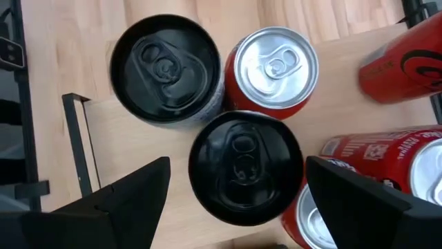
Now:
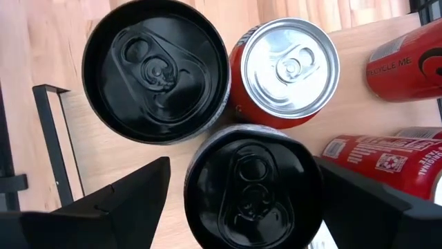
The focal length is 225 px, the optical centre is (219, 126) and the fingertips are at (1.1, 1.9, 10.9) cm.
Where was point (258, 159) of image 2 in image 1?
[248, 135]
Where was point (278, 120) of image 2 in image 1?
[268, 111]
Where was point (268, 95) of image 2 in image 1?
[258, 90]
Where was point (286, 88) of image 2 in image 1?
[273, 83]
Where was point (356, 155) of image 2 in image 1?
[348, 150]
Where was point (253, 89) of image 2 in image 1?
[245, 86]
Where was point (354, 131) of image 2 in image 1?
[350, 131]
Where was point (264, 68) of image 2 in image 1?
[254, 68]
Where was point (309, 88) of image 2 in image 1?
[293, 84]
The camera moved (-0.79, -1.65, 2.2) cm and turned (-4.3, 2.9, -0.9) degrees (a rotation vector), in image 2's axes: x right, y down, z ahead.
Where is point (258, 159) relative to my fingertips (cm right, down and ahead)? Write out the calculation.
In image 1: (248, 135)
Lens distortion: small
With the camera's turn undone = (248, 135) rotated by (4.3, -2.9, 0.9) degrees = (236, 118)
Disparity in y = 118 − 159 = -41 px
Pixels from centre = 118 − 126 = -8 px
Depth = (focal length × move down − pixels from centre × move ahead) / disparity = (225 × (-1.65) − (-8) × 2.2) / (-41) = (-371.25 − (-17.6)) / (-41) = -353.65 / (-41) = 8.6 cm
Right of the camera = (x − centre x) × depth / focal length = (258 − 219) × 8.6 / 225 = 1.5 cm
Down from the camera = (y − centre y) × depth / focal length = (159 − 126) × 8.6 / 225 = 1.3 cm
Offset = (right, down, depth) − fingertips = (1.5, 1.3, 8.6) − (1.1, 1.9, 10.9) = (0.4, -0.6, -2.3) cm
Between the fingers? maybe
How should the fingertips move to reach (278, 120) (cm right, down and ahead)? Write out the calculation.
In image 1: (268, 111)
Lens distortion: small
With the camera's turn undone = (268, 111) rotated by (4.3, -2.9, 0.9) degrees = (257, 95)
Disparity in y = 95 − 120 = -25 px
Pixels from centre = 95 − 126 = -31 px
Depth = (focal length × move down − pixels from centre × move ahead) / disparity = (225 × (-1.65) − (-31) × 2.2) / (-25) = (-371.25 − (-68.2)) / (-25) = -303.05 / (-25) = 12.1 cm
Right of the camera = (x − centre x) × depth / focal length = (278 − 219) × 12.1 / 225 = 3.2 cm
Down from the camera = (y − centre y) × depth / focal length = (120 − 126) × 12.1 / 225 = -0.3 cm
Offset = (right, down, depth) − fingertips = (3.2, -0.3, 12.1) − (1.1, 1.9, 10.9) = (2.1, -2.2, 1.2) cm
Between the fingers? no
